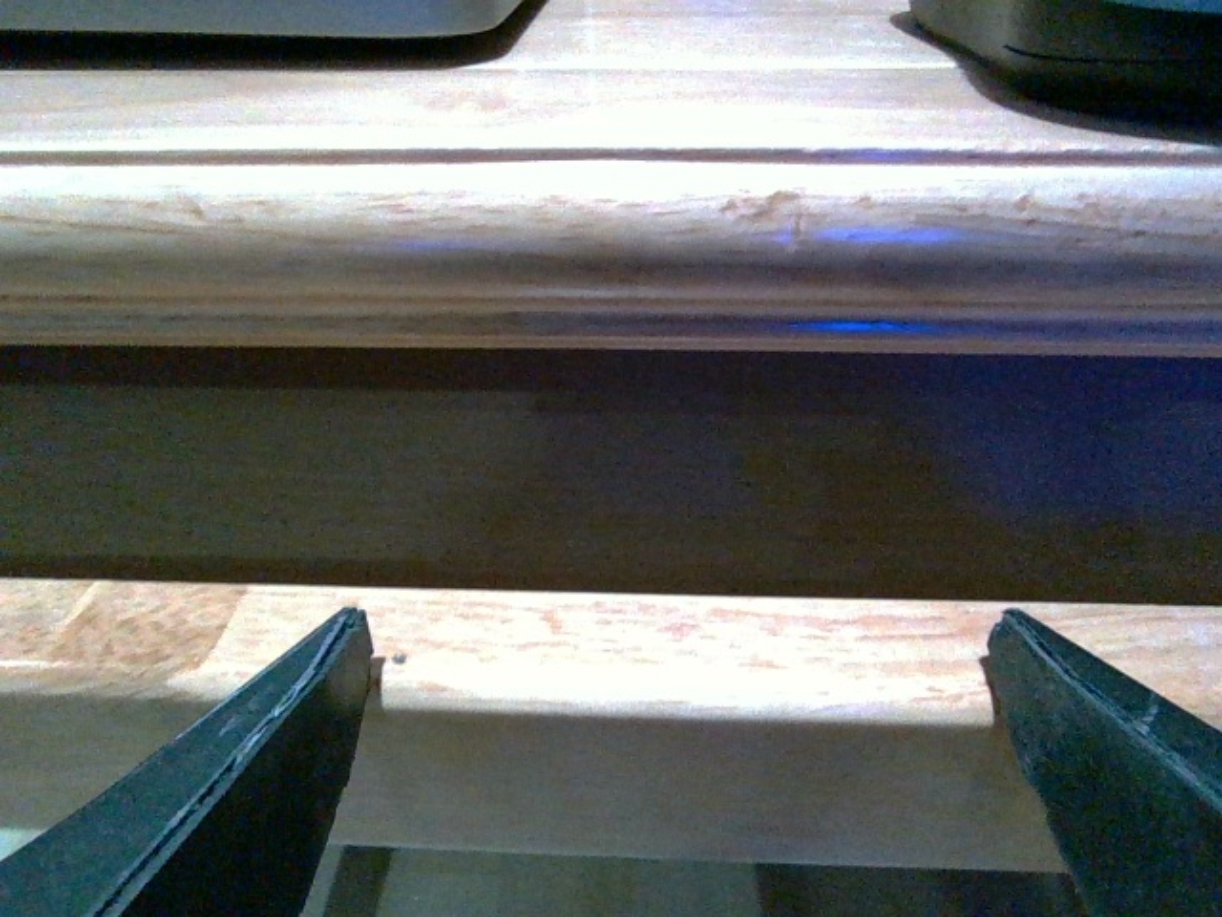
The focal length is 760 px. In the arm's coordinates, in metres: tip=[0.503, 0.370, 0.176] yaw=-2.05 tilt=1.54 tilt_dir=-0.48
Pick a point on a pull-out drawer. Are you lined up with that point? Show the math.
Pull-out drawer: pixel (669, 707)
Spot straight below the gripper: (671, 677)
Error right in the picture ~ 0.000 m
Error up in the picture ~ -0.004 m
Picture right, in the arm's axes = (cos(yaw), sin(yaw)) = (cos(-2.05), sin(-2.05)) = (-0.461, -0.887)
Picture up, in the arm's axes = (-sin(yaw), cos(yaw)) = (0.887, -0.461)
Move = error right * picture right + error up * picture up = 0.000 * (-0.461, -0.887) + (-0.004) * (0.887, -0.461) = (-0.004, 0.002) m
Goal = tip + move = (0.503, 0.370) + (-0.004, 0.002) = (0.499, 0.372) m
Length of the move = sqrt((-0.004)**2 + 0.002**2) = 0.004 m
Lined up (within 0.02 m)? 0.004 < 0.02, so yes
